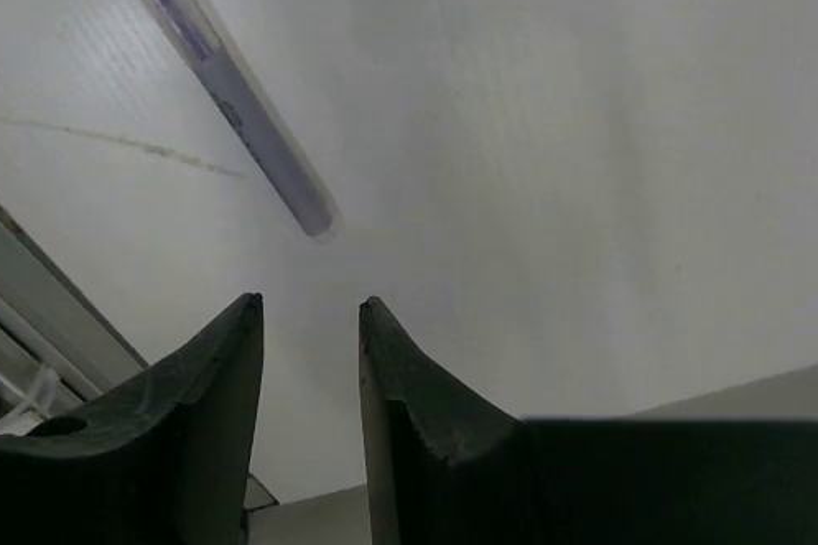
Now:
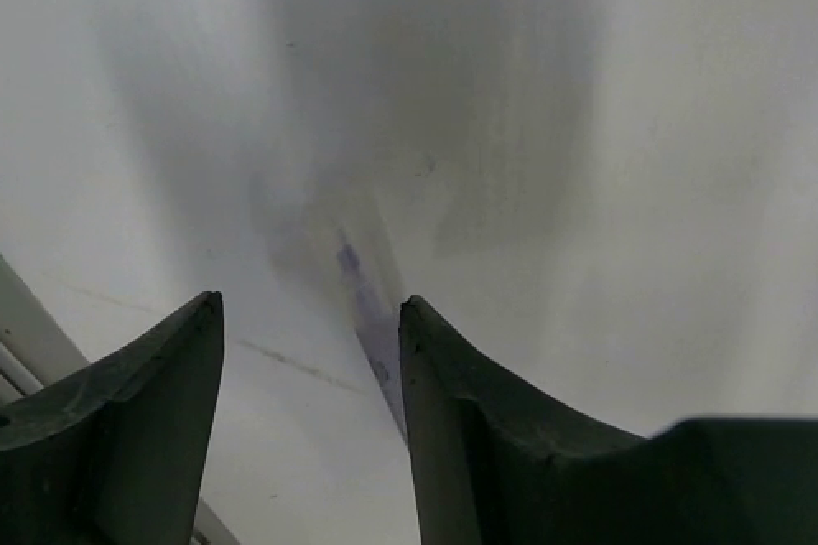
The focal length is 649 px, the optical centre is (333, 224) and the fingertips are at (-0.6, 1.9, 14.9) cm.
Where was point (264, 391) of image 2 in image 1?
[161, 200]
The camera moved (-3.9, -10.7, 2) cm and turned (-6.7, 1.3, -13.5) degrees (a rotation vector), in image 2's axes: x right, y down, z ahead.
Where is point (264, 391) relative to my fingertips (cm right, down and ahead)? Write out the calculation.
Same point in image 1: (161, 200)
Lens distortion: small
Without the rotation = (161, 200) rotated by (6.7, -1.3, 13.5) degrees = (162, 81)
Shift in y = 81 - 391 = -310 px
Pixels from centre = 81 - 224 = -143 px
Depth = (focal length · move down - pixels from centre · move ahead) / shift = (649 · (-10.7) - (-143) · 2) / (-310) = (-6944.3 - (-286)) / (-310) = -6658.3 / (-310) = 21.5 cm
Right of the camera = (x - centre x) · depth / focal length = (264 - 333) · 21.5 / 649 = -2.3 cm
Down from the camera = (y - centre y) · depth / focal length = (391 - 224) · 21.5 / 649 = 5.5 cm
Offset = (right, down, depth) - fingertips = (-2.3, 5.5, 21.5) - (-0.6, 1.9, 14.9) = (-1.7, 3.6, 6.6) cm
Between the fingers? no
